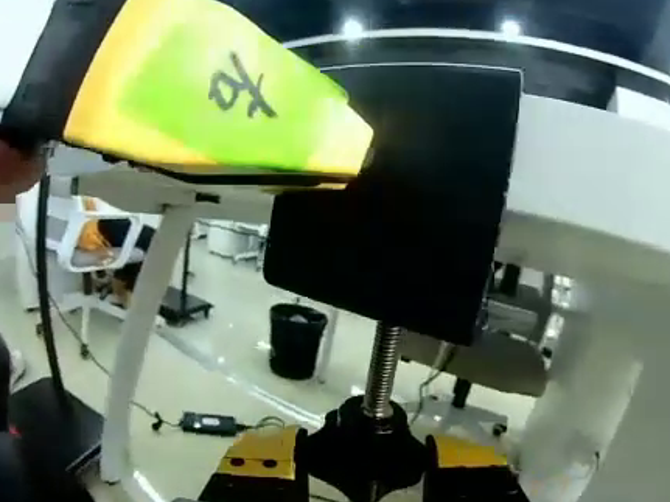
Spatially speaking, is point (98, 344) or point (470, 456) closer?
point (470, 456)

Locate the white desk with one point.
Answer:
[669, 210]

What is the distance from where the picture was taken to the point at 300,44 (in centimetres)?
333.4

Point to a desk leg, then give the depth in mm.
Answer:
(136, 331), 551 mm

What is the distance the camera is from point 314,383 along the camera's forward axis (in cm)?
135.4

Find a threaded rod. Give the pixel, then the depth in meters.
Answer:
[384, 359], 0.088 meters

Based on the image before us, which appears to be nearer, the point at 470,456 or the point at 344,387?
the point at 470,456

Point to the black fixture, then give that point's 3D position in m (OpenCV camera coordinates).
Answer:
[397,196], at (0.011, -0.010, 0.059)

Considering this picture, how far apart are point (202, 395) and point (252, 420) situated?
228mm

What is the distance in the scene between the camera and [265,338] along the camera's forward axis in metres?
1.758

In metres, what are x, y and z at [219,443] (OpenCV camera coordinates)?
(-0.369, 0.575, 0.834)

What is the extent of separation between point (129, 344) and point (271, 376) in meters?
0.889

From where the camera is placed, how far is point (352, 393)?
1.306 m

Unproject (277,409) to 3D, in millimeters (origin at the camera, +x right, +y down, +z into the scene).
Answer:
(-225, 578, 1100)

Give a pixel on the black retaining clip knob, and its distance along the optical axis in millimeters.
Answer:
(366, 449), 84 millimeters

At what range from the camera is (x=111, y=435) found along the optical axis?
530mm

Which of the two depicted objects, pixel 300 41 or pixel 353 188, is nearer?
pixel 353 188

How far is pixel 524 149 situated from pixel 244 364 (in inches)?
59.88

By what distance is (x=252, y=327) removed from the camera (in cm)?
188.2

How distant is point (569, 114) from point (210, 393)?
129.9 cm

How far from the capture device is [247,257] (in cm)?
374.5

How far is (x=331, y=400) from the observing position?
123.9cm
